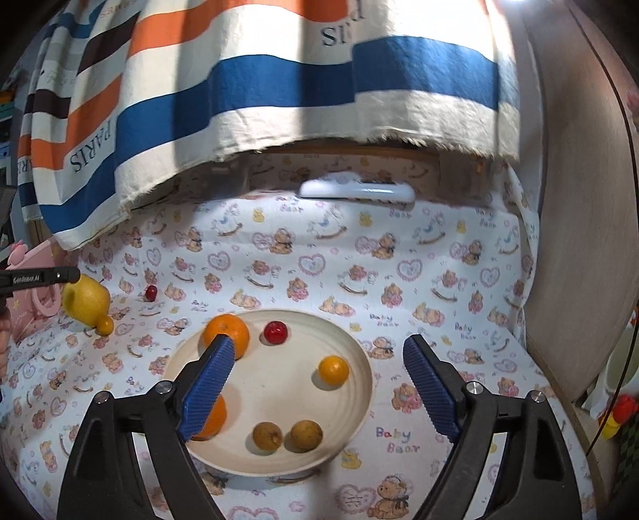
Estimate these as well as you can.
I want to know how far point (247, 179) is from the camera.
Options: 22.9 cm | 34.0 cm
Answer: 34.0 cm
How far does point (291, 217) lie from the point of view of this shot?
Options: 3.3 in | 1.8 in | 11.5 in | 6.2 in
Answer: 11.5 in
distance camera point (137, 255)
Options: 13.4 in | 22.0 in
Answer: 13.4 in
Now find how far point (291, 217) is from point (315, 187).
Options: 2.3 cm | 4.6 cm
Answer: 4.6 cm
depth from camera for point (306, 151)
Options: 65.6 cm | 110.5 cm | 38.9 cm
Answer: 38.9 cm
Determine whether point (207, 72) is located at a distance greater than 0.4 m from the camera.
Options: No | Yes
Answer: No
